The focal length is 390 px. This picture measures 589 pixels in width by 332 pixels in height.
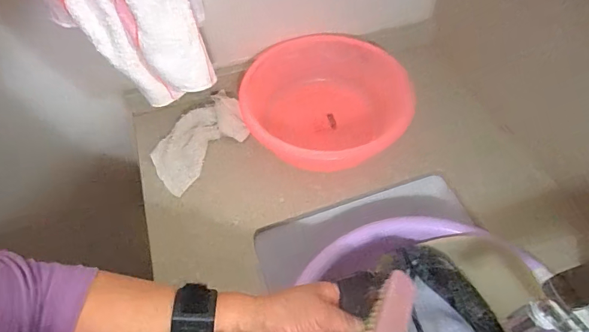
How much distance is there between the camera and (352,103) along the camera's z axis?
25.31 inches

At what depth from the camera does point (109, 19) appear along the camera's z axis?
395 millimetres

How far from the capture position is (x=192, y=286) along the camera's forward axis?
35.4 cm

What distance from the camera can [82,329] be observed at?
12.02 inches

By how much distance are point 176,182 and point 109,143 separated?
0.717 ft

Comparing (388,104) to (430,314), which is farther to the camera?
(388,104)

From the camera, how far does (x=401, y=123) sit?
528mm

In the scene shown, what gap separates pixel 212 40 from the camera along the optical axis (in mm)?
626

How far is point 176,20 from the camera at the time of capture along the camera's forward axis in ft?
1.351

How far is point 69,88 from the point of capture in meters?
0.622

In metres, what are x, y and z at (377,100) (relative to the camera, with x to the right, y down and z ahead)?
(0.134, -0.105, 0.638)

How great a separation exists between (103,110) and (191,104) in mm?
143

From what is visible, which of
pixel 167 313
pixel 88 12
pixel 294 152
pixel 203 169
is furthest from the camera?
pixel 203 169

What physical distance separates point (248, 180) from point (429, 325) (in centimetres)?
30.2

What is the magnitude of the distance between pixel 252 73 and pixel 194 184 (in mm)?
185

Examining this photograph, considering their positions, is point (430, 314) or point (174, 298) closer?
point (174, 298)

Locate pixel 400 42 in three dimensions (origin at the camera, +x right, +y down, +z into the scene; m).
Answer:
(0.195, -0.227, 0.728)

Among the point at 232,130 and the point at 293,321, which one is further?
the point at 232,130

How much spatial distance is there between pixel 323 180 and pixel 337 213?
0.179 feet

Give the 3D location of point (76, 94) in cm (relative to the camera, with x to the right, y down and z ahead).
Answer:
(-34.8, -11.3, 62.9)

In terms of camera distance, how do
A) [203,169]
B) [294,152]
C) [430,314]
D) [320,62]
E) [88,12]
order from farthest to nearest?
[320,62]
[203,169]
[294,152]
[430,314]
[88,12]

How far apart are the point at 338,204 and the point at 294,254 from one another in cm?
10.2

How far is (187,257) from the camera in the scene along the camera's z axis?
1.695ft
